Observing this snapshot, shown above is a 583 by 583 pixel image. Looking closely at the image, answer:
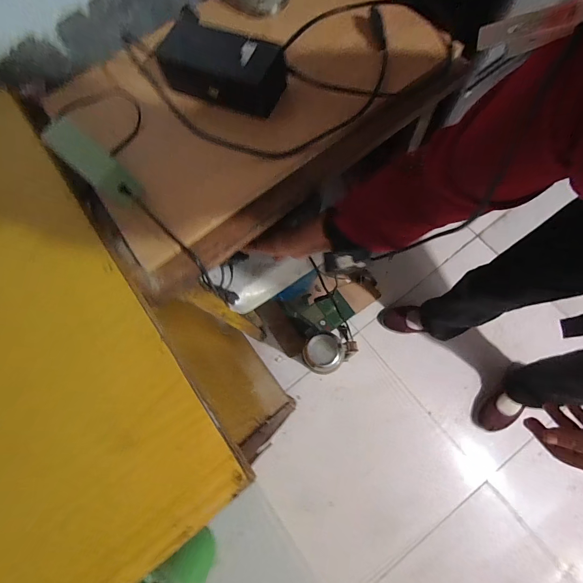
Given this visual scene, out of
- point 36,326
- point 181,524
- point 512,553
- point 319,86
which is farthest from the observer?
point 512,553

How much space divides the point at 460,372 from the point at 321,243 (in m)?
0.874

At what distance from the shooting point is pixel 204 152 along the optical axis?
45.5 centimetres

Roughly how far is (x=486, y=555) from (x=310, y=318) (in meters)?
0.920

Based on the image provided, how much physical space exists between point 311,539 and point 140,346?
1039mm

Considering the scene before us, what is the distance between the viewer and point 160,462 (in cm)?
29.9

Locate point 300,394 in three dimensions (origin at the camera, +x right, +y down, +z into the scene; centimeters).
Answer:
(3.2, 37.4, 109.1)

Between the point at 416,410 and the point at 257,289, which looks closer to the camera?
the point at 257,289

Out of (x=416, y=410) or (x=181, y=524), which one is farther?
(x=416, y=410)

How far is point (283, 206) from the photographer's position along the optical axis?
433mm

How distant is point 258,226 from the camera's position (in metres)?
0.426

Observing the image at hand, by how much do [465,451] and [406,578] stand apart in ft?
1.406

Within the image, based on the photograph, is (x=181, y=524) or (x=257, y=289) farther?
(x=257, y=289)

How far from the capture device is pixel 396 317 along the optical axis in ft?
3.547

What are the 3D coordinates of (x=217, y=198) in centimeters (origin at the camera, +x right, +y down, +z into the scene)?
(-10.6, -13.3, 42.8)

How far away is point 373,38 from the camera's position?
0.456m

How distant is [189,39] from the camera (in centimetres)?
42.0

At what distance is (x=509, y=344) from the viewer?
1045 mm

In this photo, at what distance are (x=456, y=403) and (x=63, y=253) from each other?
1.155 meters

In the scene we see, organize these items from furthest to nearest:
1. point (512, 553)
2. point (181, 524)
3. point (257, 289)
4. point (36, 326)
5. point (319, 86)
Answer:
1. point (512, 553)
2. point (257, 289)
3. point (319, 86)
4. point (36, 326)
5. point (181, 524)

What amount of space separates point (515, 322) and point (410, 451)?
575 millimetres

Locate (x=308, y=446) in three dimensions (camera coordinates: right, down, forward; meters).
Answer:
(0.061, 0.556, 1.073)

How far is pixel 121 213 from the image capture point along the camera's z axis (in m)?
0.399
